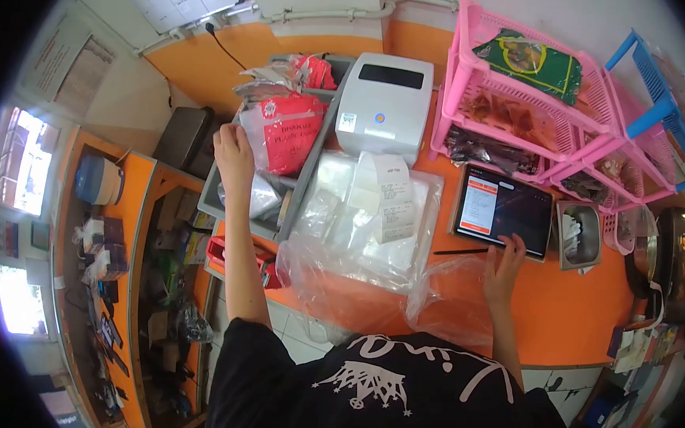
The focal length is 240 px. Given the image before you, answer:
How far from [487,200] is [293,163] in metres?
0.428

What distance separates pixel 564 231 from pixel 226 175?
70.6 centimetres

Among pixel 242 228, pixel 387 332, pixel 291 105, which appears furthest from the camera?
pixel 387 332

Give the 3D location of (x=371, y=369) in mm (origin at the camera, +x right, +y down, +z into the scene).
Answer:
(29, 171, 224)

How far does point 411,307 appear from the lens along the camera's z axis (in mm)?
441

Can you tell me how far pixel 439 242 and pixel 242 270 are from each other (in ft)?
1.378

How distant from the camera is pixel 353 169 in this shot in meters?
0.525

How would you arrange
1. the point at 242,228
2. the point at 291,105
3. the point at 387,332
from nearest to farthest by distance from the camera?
1. the point at 242,228
2. the point at 291,105
3. the point at 387,332

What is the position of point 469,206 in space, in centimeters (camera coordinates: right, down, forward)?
(27.4, -1.7, 47.2)

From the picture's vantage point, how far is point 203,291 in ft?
4.514

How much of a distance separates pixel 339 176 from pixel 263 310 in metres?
0.318

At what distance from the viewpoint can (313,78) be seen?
54.9 cm

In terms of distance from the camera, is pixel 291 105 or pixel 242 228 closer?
pixel 242 228

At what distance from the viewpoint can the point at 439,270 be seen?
47.4cm

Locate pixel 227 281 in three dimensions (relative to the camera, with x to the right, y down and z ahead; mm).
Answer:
(-183, 106, 342)

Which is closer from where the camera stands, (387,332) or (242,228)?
(242,228)

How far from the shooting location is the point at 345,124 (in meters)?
0.449

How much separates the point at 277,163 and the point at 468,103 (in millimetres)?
396

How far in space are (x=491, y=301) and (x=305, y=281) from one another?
354 mm

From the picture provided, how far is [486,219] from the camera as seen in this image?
1.517ft

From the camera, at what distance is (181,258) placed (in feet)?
3.902

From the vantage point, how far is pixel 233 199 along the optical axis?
34.7cm
